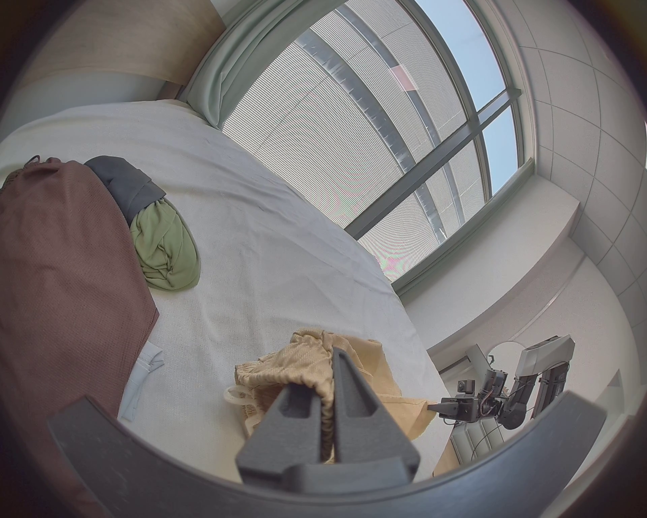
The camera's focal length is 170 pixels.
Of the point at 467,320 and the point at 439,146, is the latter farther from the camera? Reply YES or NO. NO.
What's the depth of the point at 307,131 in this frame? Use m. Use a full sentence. The range from the camera to the point at 307,131 is 0.96 metres.
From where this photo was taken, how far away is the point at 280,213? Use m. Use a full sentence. From the look of it, the point at 280,213 is 0.64 metres from the camera.
